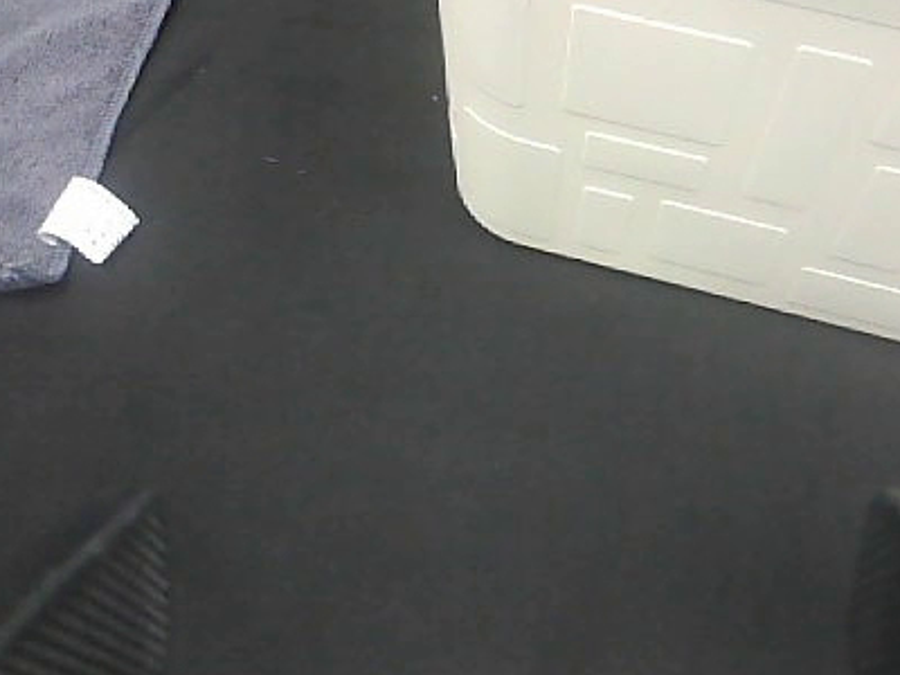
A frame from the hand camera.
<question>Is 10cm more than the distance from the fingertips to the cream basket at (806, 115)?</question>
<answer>no</answer>
